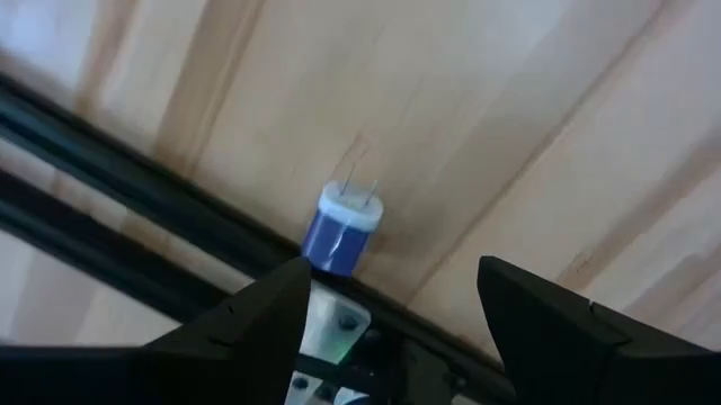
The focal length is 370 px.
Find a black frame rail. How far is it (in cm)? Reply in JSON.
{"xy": [134, 185], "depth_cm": 18.3}
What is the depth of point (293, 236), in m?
0.199
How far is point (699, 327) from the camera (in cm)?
19.7
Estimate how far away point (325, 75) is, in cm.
16.8
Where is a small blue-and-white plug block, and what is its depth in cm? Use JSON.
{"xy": [343, 230], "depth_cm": 17.0}
